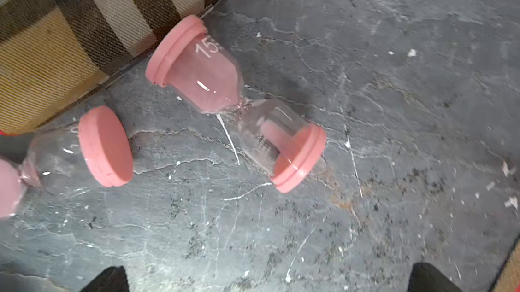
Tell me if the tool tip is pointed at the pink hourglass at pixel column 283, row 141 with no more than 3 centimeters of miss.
Yes
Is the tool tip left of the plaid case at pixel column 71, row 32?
No
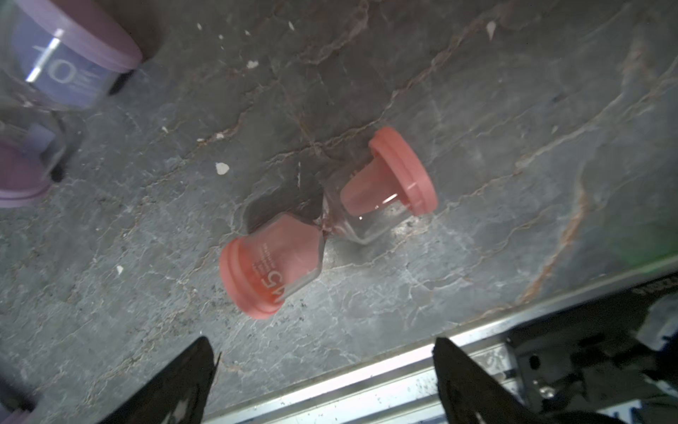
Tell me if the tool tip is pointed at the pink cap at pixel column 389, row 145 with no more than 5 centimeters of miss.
No
